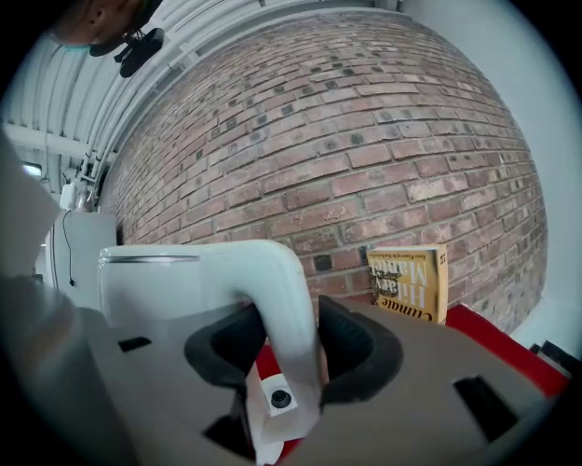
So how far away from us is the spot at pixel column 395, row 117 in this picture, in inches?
Approximately 10.8 in.

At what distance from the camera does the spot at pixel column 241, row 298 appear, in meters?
0.080 m.

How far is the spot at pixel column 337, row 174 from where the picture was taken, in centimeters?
Around 32.5 cm.

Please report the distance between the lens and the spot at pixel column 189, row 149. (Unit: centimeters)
It's 46.2 cm away.

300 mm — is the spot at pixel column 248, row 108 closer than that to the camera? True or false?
false

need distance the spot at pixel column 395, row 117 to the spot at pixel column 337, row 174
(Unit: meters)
It's about 0.259 m.

